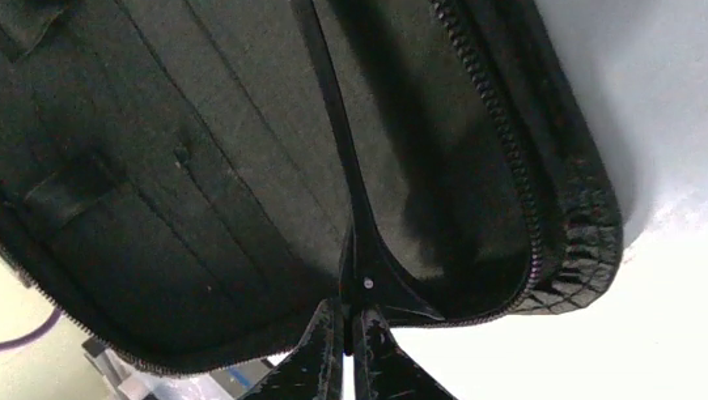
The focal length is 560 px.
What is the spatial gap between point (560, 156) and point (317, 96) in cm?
6.0

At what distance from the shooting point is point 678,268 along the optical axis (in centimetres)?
10.7

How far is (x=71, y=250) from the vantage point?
190mm

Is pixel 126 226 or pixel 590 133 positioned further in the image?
pixel 126 226

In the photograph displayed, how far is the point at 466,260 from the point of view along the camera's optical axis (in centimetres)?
13.6

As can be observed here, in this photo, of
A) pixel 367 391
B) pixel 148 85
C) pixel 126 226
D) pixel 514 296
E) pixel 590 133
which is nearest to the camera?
pixel 367 391

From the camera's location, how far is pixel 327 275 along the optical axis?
0.557 feet

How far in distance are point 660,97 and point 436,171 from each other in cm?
4.9

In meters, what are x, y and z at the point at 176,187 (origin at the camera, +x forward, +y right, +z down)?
(0.177, -0.056, -0.004)

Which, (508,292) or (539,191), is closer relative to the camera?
(539,191)

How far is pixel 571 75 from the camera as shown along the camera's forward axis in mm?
99

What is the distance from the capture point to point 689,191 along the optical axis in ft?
0.318

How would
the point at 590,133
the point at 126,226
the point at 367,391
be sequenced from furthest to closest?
the point at 126,226 > the point at 590,133 > the point at 367,391

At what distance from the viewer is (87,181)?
0.181 meters

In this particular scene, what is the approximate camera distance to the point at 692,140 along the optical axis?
9.2cm

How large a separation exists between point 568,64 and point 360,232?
0.194 ft

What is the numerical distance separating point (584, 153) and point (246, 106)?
88 mm

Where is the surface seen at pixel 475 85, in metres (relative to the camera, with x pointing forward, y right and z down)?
(0.107, 0.023, -0.021)

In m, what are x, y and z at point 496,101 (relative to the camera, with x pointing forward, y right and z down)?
(0.105, 0.026, -0.018)

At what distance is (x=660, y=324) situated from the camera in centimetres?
11.8

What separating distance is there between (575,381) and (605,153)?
0.240 ft

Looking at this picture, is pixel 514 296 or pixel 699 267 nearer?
pixel 699 267

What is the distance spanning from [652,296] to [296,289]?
101 mm
